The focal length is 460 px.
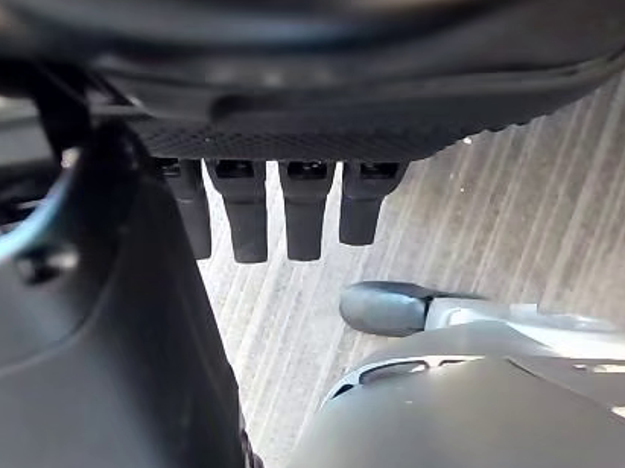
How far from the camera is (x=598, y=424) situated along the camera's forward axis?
0.288 feet

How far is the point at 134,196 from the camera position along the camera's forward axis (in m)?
0.062

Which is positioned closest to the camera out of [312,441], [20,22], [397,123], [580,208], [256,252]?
[20,22]

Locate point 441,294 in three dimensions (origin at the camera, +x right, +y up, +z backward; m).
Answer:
(0.162, -0.075, -0.584)

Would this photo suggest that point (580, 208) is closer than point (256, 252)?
No

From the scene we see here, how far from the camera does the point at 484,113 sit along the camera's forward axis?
70mm

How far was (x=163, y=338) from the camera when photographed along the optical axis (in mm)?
63

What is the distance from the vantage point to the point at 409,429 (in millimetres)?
93

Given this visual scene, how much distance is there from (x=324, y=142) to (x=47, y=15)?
1.72 inches

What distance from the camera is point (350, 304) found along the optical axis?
589 millimetres

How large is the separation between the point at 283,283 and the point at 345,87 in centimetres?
57.9

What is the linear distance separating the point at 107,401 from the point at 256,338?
1.958ft

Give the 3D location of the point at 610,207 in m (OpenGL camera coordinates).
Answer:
(0.375, 0.034, -0.588)

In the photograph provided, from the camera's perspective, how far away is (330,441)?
9.9cm

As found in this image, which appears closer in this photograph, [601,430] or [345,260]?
[601,430]

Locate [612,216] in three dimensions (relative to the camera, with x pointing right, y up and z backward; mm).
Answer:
(377, 23, -589)

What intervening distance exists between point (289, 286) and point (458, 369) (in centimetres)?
52.0

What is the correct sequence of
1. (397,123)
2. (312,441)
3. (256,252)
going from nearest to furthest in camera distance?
(397,123), (312,441), (256,252)

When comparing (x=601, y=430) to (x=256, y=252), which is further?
(x=256, y=252)

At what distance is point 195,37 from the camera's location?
5.1 centimetres

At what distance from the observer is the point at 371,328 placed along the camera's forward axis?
1.928 ft

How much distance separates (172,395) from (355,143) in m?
0.049

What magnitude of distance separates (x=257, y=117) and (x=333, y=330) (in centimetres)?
57.9
